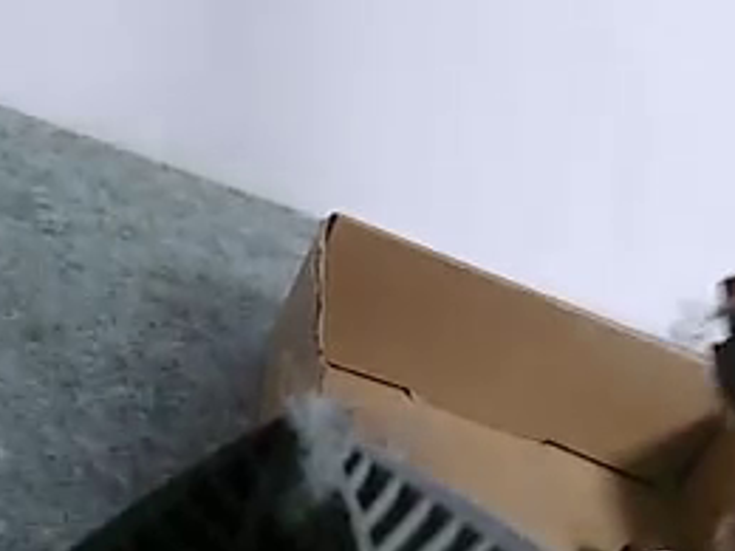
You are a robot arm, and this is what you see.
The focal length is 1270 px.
For this image, determine the depth of the point at (83,24).
1) 0.114 metres
2) 0.228 metres
3) 0.456 metres
3
For this image, determine the depth of the point at (94,202).
1) 0.214 metres
2) 0.438 metres
2
For this image, determine the depth of the point at (628,365).
1) 0.777 metres
2) 0.418 metres
3) 0.225 metres
2
For this image, determine the depth of the point at (439,80).
1) 0.486 metres
2) 0.735 metres
1
For this image, determine the depth of the point at (498,255).
1) 0.532 metres
2) 0.264 metres
1
